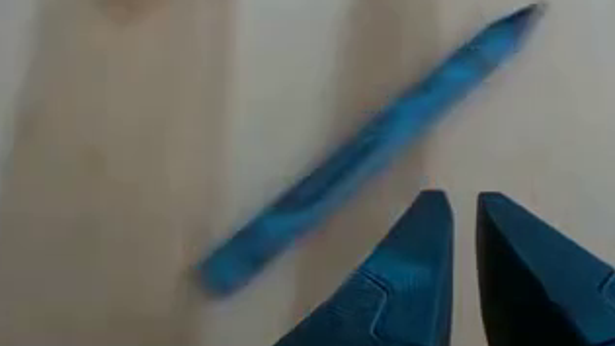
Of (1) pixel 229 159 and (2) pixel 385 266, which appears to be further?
(1) pixel 229 159

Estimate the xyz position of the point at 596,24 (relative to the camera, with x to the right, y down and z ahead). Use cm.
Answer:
(5.5, -2.8, 11.2)

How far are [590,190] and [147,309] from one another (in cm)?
7.7

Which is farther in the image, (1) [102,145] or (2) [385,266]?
(1) [102,145]

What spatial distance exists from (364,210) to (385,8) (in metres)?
0.037

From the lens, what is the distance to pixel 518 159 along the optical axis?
0.109 meters

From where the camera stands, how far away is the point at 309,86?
0.371 feet

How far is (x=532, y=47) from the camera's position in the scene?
0.112 m

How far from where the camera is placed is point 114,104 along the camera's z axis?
11.4 cm

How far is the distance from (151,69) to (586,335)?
0.277ft

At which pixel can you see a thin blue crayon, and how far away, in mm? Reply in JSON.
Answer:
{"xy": [371, 147], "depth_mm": 110}

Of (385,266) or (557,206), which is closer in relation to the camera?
(385,266)

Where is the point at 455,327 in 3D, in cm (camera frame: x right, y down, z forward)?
(2.6, 2.7, 11.0)

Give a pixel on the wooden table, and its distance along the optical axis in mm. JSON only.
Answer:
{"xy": [28, 63], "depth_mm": 117}

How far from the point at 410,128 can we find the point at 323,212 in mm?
21

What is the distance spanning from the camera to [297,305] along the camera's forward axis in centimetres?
10.8

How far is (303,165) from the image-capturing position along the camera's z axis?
0.361ft

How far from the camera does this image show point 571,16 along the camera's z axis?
0.113m

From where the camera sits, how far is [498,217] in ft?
0.298
